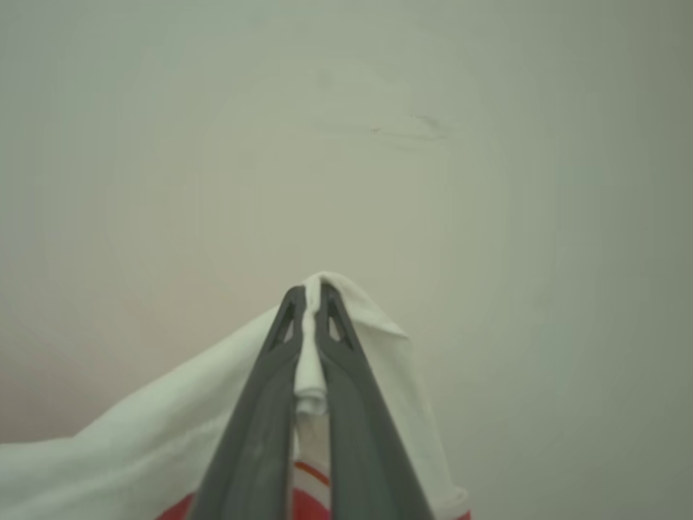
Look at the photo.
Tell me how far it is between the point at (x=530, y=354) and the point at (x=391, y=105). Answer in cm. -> about 24.9cm
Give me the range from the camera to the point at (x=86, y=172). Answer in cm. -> about 30.9cm
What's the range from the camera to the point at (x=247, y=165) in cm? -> about 30.8cm
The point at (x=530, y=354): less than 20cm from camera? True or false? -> false
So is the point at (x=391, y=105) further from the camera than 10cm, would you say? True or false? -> true
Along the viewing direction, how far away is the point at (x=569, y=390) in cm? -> about 32.5cm
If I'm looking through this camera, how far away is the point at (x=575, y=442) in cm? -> about 33.1cm
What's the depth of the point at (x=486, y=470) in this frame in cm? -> about 33.9cm
